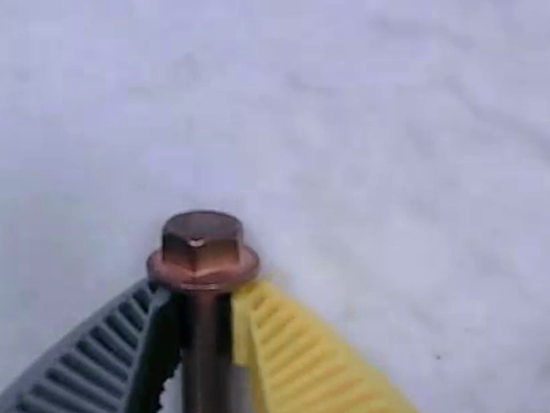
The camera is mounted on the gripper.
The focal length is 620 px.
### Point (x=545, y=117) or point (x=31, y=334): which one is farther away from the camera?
point (x=31, y=334)

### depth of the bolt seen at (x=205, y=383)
119 millimeters

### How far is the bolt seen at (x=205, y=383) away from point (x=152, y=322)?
22 millimeters

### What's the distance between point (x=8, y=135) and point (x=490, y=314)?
102 millimeters

